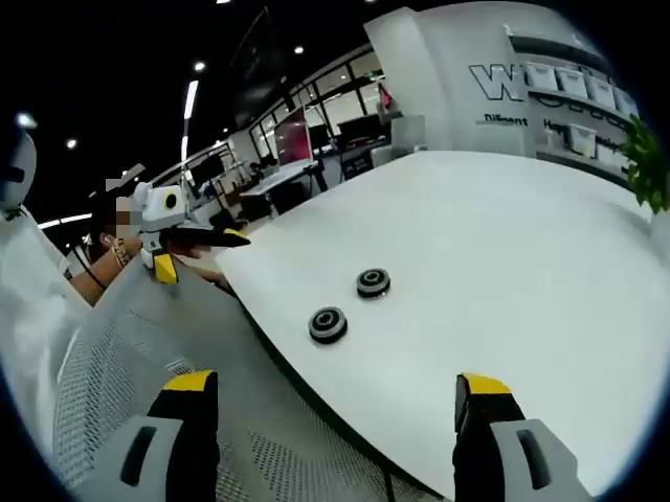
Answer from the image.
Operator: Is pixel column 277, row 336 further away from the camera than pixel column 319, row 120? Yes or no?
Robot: No.
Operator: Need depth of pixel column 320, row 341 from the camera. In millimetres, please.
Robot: I'd say 232 mm.
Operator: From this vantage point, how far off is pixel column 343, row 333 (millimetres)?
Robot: About 235 mm from the camera.
